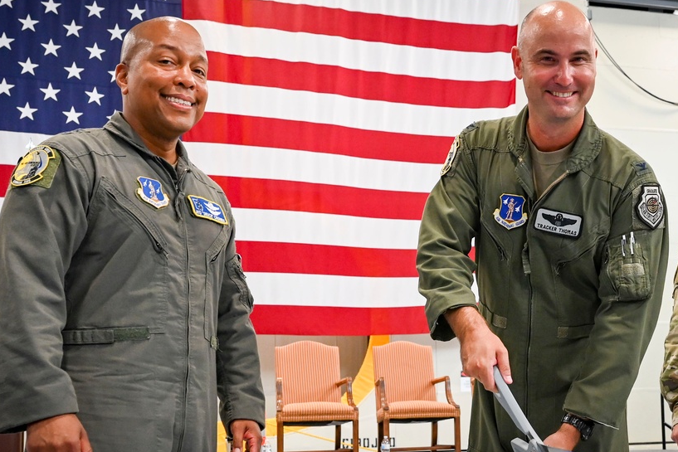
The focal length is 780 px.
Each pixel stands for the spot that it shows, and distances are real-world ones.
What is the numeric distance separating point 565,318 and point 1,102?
6.33 m

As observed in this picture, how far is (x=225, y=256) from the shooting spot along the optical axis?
2200 millimetres

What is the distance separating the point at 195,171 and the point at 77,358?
686mm

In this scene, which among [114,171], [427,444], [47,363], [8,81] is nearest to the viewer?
[47,363]

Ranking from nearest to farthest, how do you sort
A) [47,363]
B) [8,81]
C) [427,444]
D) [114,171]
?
[47,363]
[114,171]
[8,81]
[427,444]

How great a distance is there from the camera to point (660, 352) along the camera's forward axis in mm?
9276

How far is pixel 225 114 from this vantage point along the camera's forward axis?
7.42 m

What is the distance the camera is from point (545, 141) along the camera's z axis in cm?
200

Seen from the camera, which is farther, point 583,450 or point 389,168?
point 389,168

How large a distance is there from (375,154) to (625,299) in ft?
20.1

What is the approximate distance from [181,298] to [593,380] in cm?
99

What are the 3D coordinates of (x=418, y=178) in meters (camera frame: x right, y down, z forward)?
(0.81, -0.48, 7.88)

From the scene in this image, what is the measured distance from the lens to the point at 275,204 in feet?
24.6

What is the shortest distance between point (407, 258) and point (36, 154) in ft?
20.0

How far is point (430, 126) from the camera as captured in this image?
26.2 feet

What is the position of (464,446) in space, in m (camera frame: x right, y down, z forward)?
(1.34, 2.37, 8.32)

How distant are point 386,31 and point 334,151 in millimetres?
1419

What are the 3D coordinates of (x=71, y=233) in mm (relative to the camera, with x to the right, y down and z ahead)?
(-619, 17, 1793)

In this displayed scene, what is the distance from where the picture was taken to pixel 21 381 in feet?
5.25

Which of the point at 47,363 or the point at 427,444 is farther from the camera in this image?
the point at 427,444

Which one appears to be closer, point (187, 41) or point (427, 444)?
point (187, 41)

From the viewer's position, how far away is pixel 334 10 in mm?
7917

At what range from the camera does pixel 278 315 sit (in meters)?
7.29
